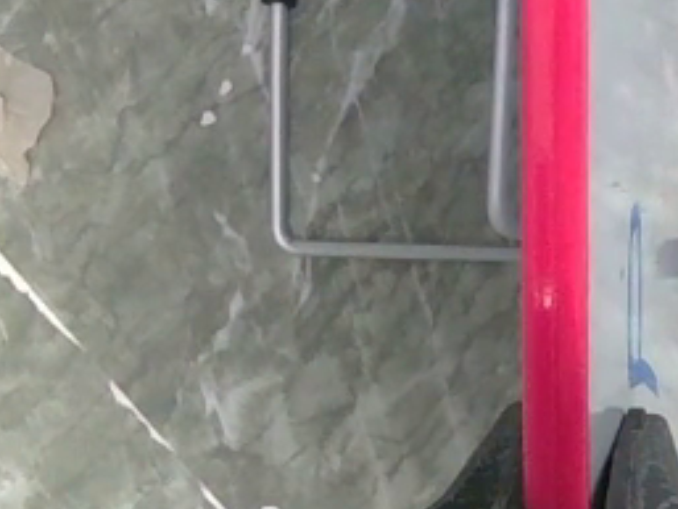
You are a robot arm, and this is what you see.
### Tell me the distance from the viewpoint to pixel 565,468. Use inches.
4.0 in

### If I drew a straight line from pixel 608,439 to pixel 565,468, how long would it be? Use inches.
1.0 in

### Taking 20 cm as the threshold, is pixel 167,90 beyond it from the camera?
yes

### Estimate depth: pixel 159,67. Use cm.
35.6 cm

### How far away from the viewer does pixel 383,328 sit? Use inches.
14.6 in

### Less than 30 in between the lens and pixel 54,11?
yes

